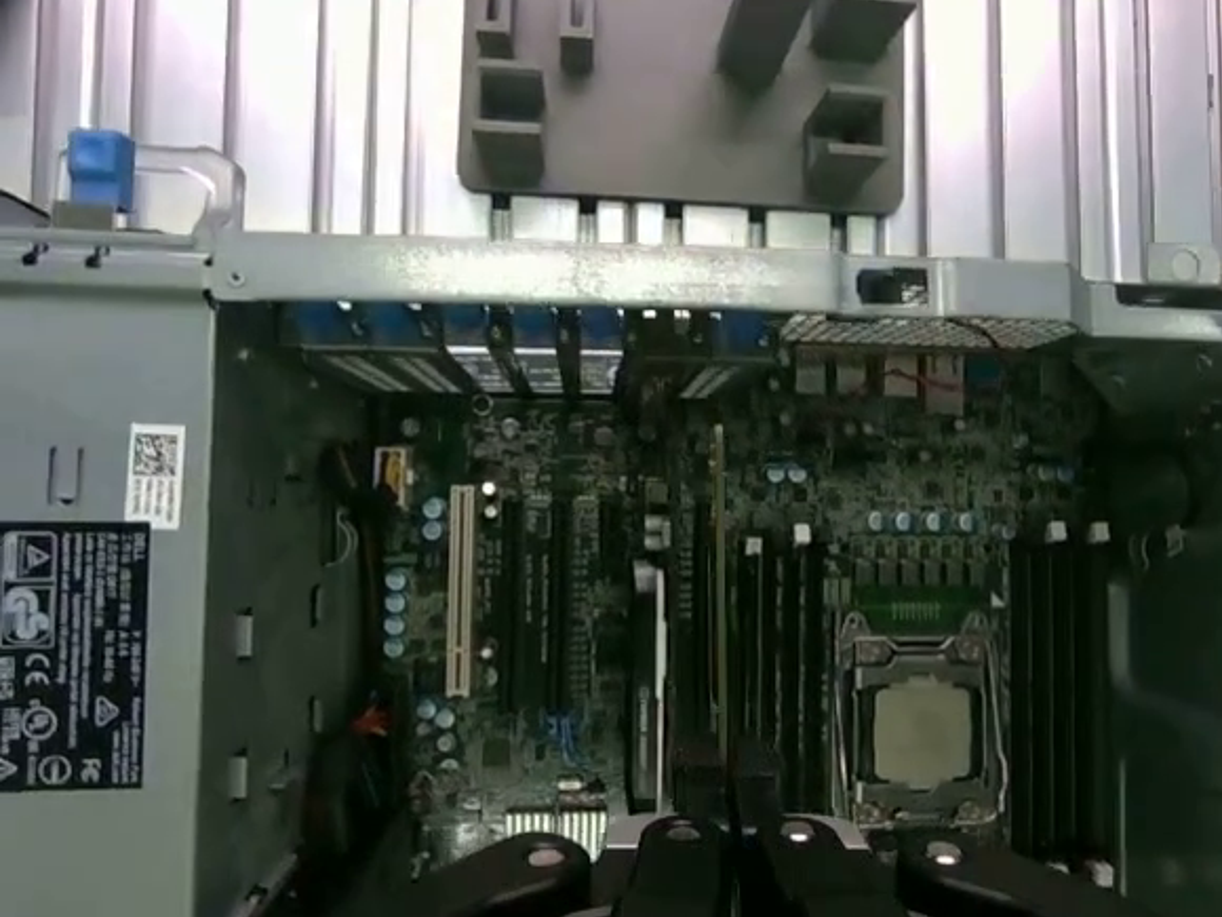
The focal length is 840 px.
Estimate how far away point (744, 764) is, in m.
0.147
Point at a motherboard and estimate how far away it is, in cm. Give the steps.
Location: (765, 559)
Endpoints: (382, 624), (1006, 586)
Size in the image = √((1006 − 382)² + (624 − 586)²) = 625 px
Physical size ≈ 27.2 cm
Depth = focal length × physical size ÷ size in the image = 840 × 27.2 ÷ 625 = 36.6 cm
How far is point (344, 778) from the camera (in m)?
0.281
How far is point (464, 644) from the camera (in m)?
0.336
